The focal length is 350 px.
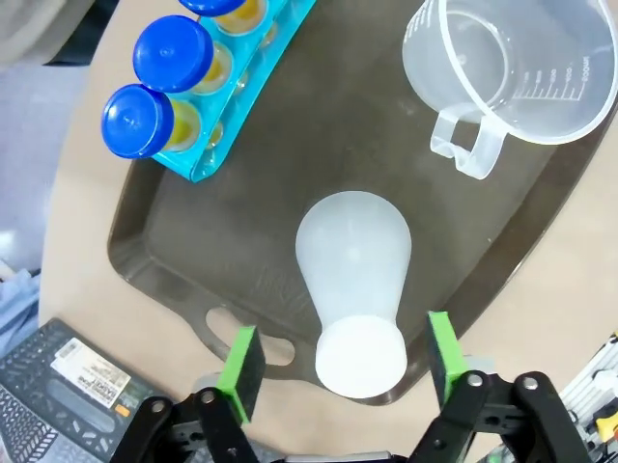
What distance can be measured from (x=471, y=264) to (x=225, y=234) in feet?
0.657

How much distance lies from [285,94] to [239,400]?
0.645 feet

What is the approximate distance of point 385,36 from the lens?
209 mm

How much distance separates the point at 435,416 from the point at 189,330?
0.277 meters

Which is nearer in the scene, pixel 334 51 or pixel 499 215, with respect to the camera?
pixel 334 51

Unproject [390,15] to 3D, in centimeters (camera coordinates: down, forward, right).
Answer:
(-15.2, 20.3, 5.4)

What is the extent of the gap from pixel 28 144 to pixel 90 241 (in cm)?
151.0

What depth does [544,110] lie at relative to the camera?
15.2cm

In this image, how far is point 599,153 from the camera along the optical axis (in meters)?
0.222

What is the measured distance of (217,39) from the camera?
16.3 cm

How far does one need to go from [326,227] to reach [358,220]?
0.064ft

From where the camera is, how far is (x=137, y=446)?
8.1 cm

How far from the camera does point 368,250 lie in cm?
18.8

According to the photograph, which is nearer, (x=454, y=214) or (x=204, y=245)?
(x=454, y=214)

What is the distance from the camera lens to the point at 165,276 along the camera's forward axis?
0.286 m

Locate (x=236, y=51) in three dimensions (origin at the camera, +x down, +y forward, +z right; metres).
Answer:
(-0.100, 0.168, -0.041)

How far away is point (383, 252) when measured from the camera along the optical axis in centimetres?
19.4

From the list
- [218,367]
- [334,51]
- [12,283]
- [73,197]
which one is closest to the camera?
[334,51]

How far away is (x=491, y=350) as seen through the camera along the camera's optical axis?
300 millimetres

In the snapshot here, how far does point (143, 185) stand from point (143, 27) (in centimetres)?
12.8

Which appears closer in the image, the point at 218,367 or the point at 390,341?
the point at 390,341

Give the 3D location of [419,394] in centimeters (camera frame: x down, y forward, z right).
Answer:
(16.2, 32.5, 11.1)

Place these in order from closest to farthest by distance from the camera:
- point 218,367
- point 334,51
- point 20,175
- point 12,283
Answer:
point 334,51, point 218,367, point 12,283, point 20,175
